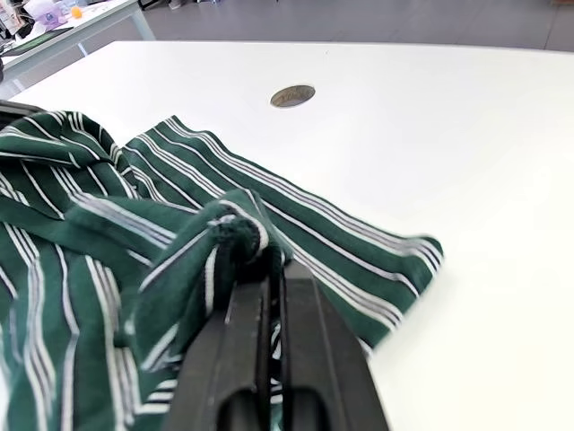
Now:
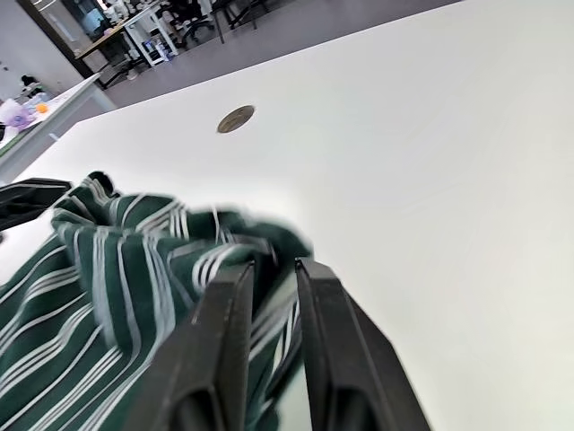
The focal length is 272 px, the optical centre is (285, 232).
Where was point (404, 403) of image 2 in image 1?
on the gripper
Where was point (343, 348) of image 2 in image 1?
on the gripper
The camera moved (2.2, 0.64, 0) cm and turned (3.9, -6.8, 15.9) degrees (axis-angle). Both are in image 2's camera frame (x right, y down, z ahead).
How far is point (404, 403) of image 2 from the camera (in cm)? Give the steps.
In image 1: it moves with the camera, so can't triangulate
Depth ~ 5.3 cm
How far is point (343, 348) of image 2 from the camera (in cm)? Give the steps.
In image 1: it moves with the camera, so can't triangulate
Depth ~ 6.0 cm
